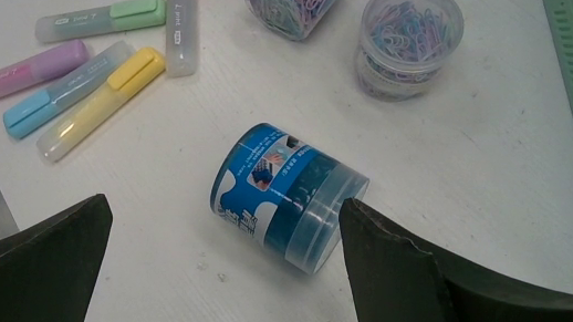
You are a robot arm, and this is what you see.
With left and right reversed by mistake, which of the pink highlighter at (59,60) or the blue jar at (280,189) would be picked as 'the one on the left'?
the blue jar
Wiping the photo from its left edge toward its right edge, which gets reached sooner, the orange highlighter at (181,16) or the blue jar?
the orange highlighter
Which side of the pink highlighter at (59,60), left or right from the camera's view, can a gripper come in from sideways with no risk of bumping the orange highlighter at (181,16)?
left
